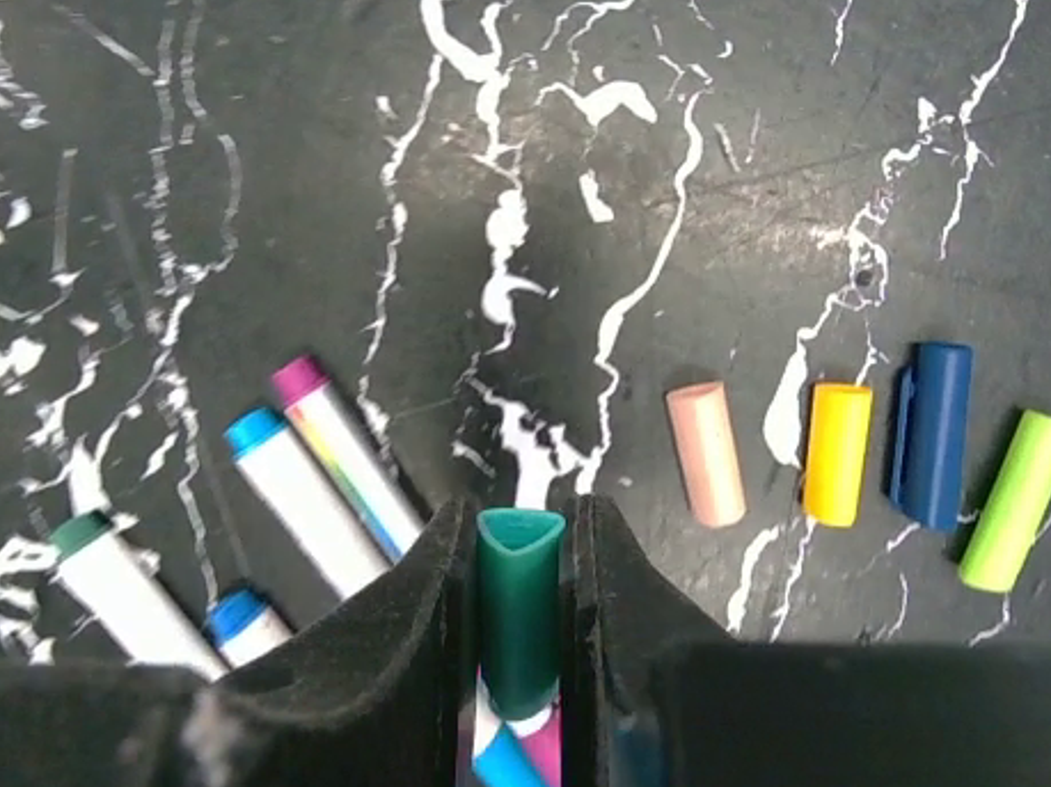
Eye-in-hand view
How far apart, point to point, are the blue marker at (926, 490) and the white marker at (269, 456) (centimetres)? 14.3
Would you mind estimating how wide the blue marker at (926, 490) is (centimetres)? 1.4
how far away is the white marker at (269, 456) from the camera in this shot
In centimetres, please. 19.1
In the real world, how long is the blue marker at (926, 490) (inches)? 1.6
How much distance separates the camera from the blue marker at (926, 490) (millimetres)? 199
